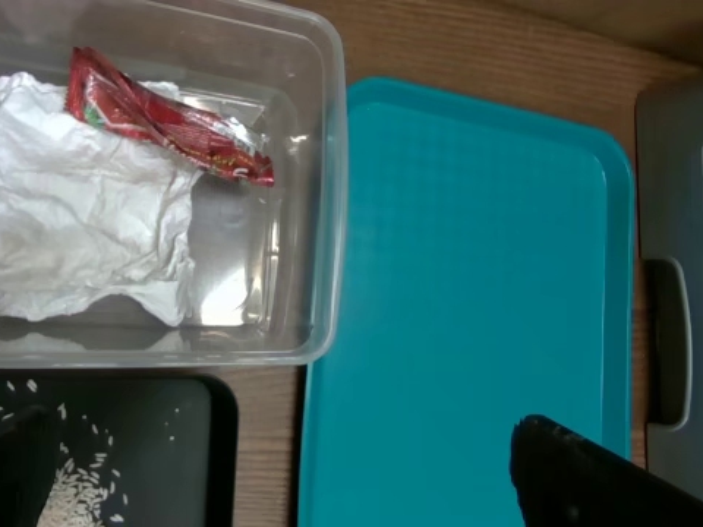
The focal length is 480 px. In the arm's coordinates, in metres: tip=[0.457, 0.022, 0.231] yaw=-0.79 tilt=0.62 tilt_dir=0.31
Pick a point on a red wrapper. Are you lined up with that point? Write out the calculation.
Red wrapper: pixel (112, 101)
Where the gripper would land if lowered straight down: (187, 352)
Error right in the image ≈ -0.046 m
Error up in the image ≈ 0.147 m
Image right, in the arm's axes = (cos(yaw), sin(yaw)) = (cos(-0.79), sin(-0.79)) = (0.704, -0.710)
Image up, in the arm's axes = (-sin(yaw), cos(yaw)) = (0.710, 0.704)
Move = error right × image right + error up × image up = -0.046 × (0.704, -0.710) + 0.147 × (0.710, 0.704) = (0.072, 0.136) m
Target = tip + move = (0.457, 0.022) + (0.072, 0.136) = (0.529, 0.158) m
Distance to move = √(0.072² + 0.136²) = 0.154 m
Lined up (within 0.02 m)? 0.154 ≥ 0.02, so no
